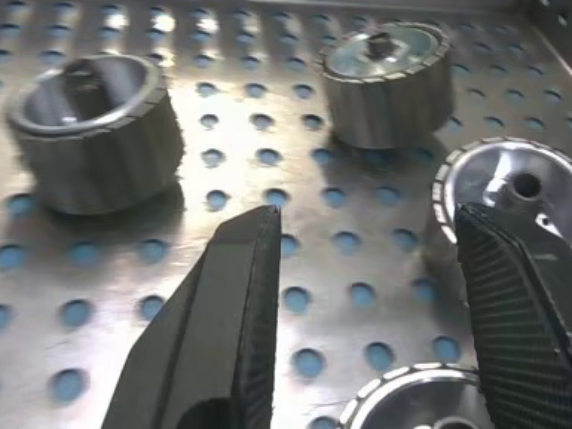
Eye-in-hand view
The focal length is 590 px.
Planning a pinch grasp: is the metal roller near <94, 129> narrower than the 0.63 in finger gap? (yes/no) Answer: no
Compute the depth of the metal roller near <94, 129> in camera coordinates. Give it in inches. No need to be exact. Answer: 5
